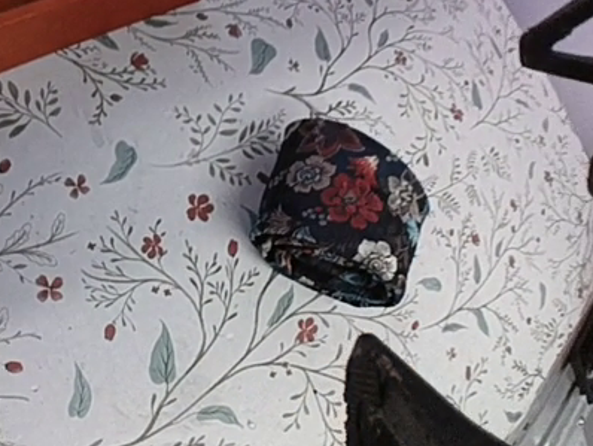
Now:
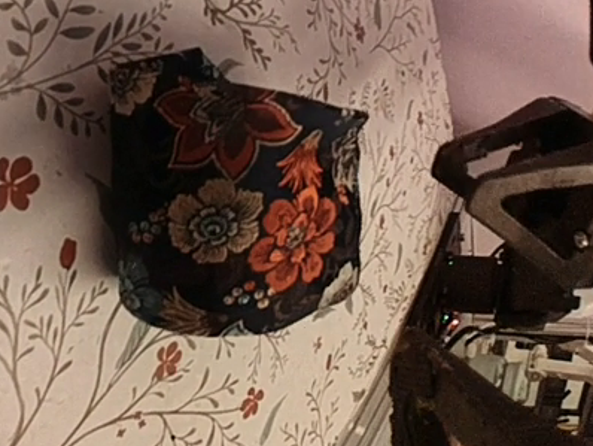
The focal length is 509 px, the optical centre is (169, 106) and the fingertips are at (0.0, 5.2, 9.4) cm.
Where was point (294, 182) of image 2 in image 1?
[355, 171]
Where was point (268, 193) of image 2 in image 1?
[339, 168]
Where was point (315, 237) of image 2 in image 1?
[363, 207]
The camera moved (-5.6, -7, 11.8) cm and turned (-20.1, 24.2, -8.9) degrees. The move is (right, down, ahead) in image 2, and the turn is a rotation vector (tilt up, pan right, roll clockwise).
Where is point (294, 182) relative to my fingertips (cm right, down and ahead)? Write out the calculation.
Same point in image 1: (355, 171)
Lens distortion: small
Without the rotation = (355, 171) rotated by (20.1, -24.2, 8.9) degrees = (134, 0)
Shift in y = 0 - 182 = -182 px
Pixels from centre = 0 - 106 = -106 px
Depth = (focal length * move down - pixels from centre * move ahead) / shift = (509 * (-7) - (-106) * 11.8) / (-182) = (-3563 - (-1250.8)) / (-182) = -2312.2 / (-182) = 12.7 cm
Right of the camera = (x - centre x) * depth / focal length = (294 - 169) * 12.7 / 509 = 3.1 cm
Down from the camera = (y - centre y) * depth / focal length = (182 - 106) * 12.7 / 509 = 1.9 cm
From the fingertips = (right, down, depth) - fingertips = (3.1, 1.9, 12.7) - (0.0, 5.2, 9.4) = (3.1, -3.3, 3.3) cm
Would closing now pinch that exact spot? no
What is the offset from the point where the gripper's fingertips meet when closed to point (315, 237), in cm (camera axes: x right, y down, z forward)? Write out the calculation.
Same point in image 1: (363, 207)
Lens distortion: large, but it has little effect on this depth
Without the rotation = (363, 207) rotated by (20.1, -24.2, 8.9) degrees = (134, 34)
Shift in y = 34 - 237 = -203 px
Pixels from centre = 34 - 106 = -72 px
Depth = (focal length * move down - pixels from centre * move ahead) / shift = (509 * (-7) - (-72) * 11.8) / (-203) = (-3563 - (-849.6)) / (-203) = -2713.4 / (-203) = 13.4 cm
Right of the camera: about 4.0 cm
Down from the camera: about 3.6 cm
From the fingertips = (right, down, depth) - fingertips = (4.0, 3.6, 13.4) - (0.0, 5.2, 9.4) = (4.0, -1.6, 4.0) cm
Would closing now pinch that exact spot? no
